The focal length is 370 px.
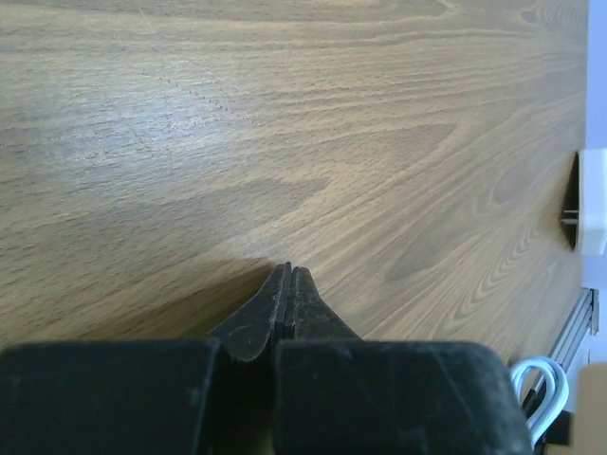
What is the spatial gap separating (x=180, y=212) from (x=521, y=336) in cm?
40.3

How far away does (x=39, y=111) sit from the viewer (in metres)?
0.093

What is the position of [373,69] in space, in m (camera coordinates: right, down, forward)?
(0.033, -0.081, 0.184)

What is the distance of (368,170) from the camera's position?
18.8 centimetres

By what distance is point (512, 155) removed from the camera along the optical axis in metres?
0.332

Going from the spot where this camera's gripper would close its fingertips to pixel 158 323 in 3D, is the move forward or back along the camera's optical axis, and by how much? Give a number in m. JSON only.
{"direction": "back", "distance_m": 0.031}

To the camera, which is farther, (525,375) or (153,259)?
(525,375)

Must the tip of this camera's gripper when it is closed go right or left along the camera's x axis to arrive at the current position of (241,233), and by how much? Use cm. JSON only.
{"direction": "left", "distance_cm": 1.8}

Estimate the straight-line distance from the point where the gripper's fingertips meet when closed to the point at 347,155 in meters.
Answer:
0.064

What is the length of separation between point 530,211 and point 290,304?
0.368m

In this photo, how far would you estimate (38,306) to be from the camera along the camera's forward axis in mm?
96

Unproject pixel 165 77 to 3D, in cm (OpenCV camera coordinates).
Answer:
(-4.3, -4.8, 11.4)

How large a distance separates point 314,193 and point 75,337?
0.334 feet

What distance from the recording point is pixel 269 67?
5.53 inches

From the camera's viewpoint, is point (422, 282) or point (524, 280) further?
point (524, 280)

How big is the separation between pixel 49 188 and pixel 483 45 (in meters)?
0.292

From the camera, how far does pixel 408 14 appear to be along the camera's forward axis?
0.661ft

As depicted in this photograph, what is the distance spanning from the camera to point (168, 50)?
11.4 cm

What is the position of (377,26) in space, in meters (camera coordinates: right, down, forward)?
(0.036, -0.103, 0.184)

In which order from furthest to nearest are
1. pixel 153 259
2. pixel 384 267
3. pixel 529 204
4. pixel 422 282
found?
pixel 529 204
pixel 422 282
pixel 384 267
pixel 153 259

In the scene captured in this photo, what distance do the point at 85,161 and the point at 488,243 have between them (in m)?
0.299

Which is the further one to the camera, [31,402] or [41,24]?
[41,24]

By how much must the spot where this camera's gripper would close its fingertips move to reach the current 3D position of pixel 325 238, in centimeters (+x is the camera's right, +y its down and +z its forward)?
(1.5, -1.4, 2.0)

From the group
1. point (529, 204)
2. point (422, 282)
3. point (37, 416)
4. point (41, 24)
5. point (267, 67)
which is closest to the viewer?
point (37, 416)

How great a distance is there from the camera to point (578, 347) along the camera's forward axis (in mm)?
596

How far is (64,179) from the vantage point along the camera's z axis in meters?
0.098

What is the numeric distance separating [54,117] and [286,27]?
0.092 meters
